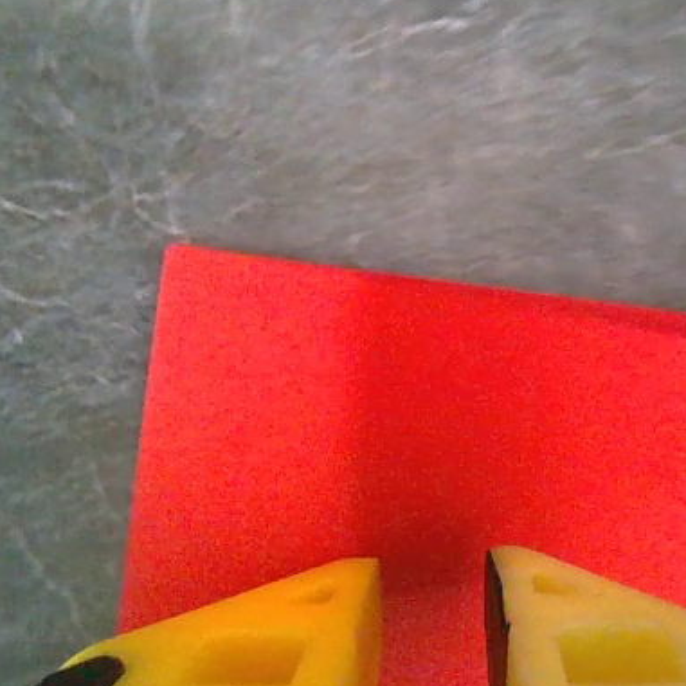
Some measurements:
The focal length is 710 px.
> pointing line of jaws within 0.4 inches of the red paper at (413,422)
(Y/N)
N
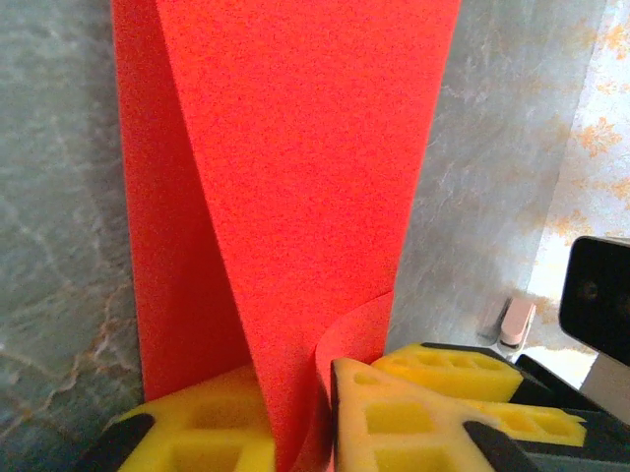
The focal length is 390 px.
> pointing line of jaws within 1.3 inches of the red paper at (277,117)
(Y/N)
N
